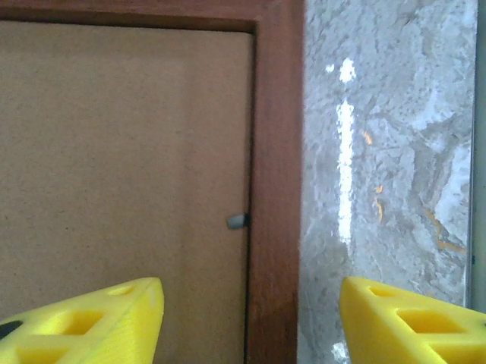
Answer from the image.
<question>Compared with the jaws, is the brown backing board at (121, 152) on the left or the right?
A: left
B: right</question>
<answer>A</answer>
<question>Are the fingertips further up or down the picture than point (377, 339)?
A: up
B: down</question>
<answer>A</answer>
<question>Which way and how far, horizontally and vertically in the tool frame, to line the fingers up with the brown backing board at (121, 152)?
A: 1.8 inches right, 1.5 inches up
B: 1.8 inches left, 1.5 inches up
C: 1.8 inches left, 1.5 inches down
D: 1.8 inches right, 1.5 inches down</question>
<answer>B</answer>
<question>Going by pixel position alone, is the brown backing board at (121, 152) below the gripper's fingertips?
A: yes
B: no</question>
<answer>B</answer>
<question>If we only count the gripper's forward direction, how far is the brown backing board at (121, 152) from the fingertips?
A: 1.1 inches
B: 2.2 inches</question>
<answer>A</answer>
